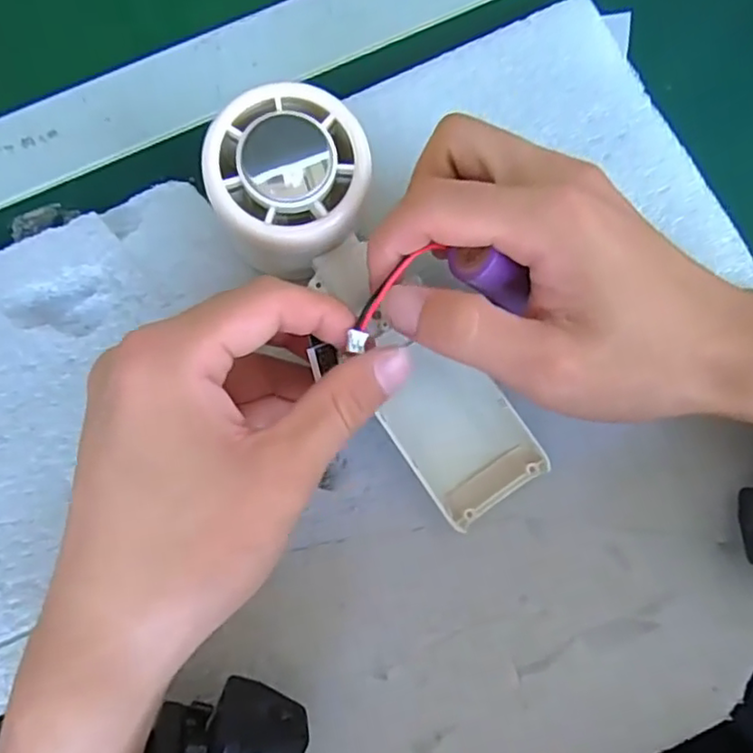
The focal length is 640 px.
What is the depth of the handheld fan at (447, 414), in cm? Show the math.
Edge pixels: (237, 96), (513, 492)
Real size ≈ 16.8 cm
Apparent size = sqrt((513 - 237)^2 + (492 - 96)^2) = 483 px
Distance = focal length * real size / apparent size = 640 * 16.8 / 483 = 22.3 cm
